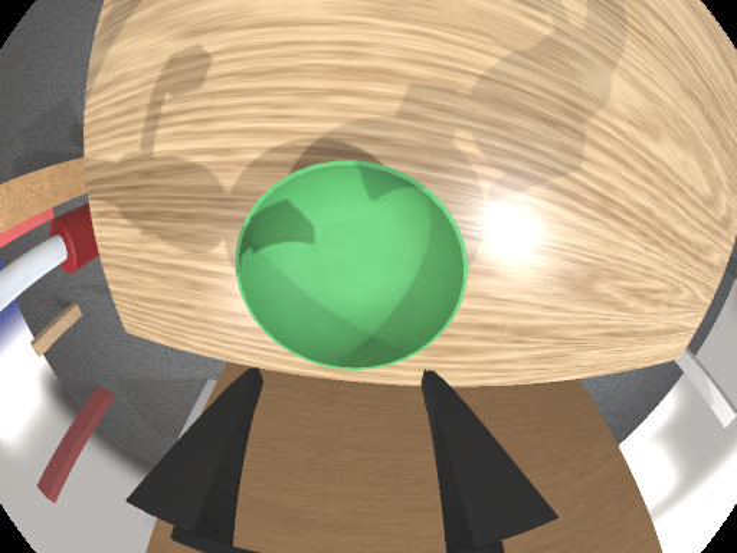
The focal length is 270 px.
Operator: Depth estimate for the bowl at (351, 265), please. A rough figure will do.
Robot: 0.23 m.
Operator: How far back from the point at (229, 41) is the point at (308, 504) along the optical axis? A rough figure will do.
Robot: 0.26 m.
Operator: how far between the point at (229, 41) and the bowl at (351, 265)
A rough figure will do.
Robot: 0.23 m.
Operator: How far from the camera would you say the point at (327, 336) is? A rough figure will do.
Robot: 0.24 m.
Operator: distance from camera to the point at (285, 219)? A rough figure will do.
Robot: 0.20 m.
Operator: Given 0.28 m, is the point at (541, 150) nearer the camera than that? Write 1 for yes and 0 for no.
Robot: 1
